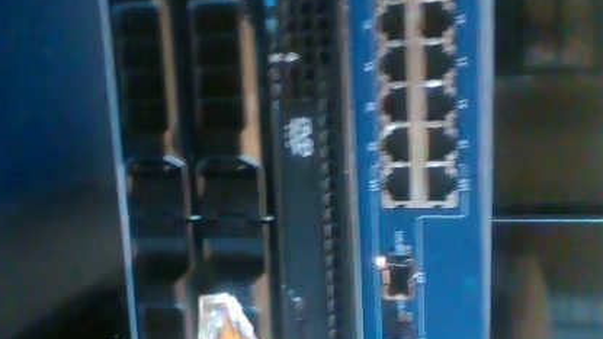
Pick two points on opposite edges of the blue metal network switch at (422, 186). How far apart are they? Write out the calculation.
Actual size ≈ 4.5 cm
Endpoints: (358, 186), (490, 186)
Size in the image = 490 - 358 = 132 px
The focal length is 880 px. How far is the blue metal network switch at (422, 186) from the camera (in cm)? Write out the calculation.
Depth = focal length * actual size / size in the image = 880 * 4.5 / 132 = 30.0 cm
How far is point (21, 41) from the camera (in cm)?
52.6
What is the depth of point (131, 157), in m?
0.322
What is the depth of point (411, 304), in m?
0.321
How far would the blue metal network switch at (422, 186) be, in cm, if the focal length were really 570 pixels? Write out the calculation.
Depth = focal length * actual size / size in the image = 570 * 4.5 / 132 = 19.4 cm
